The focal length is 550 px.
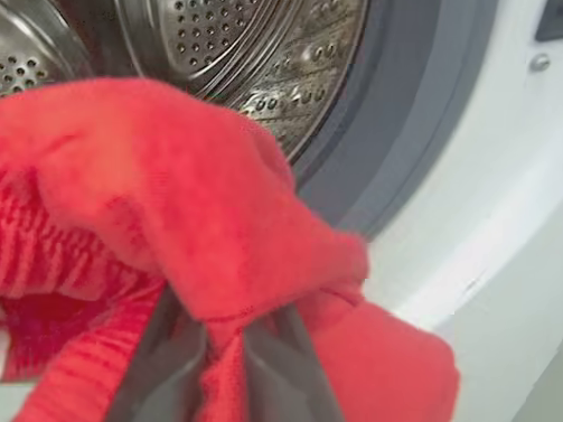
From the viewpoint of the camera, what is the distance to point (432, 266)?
0.344m

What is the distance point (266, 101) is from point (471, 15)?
0.356 meters

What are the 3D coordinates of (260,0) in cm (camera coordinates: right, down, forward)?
(-2.4, -22.7, 60.9)

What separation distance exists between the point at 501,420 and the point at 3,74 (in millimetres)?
595

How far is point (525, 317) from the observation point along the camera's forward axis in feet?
1.282

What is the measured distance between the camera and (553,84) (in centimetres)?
28.3

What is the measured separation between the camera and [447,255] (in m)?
0.341

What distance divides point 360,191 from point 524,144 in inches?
3.60

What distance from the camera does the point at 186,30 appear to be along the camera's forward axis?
23.64 inches

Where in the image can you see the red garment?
(150,196)

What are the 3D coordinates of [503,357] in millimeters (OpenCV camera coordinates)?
(164, 110, 421)

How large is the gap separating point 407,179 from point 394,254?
0.059 metres

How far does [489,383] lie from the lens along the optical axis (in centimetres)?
44.4

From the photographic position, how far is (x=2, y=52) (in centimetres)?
54.7

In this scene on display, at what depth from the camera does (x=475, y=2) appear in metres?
0.235
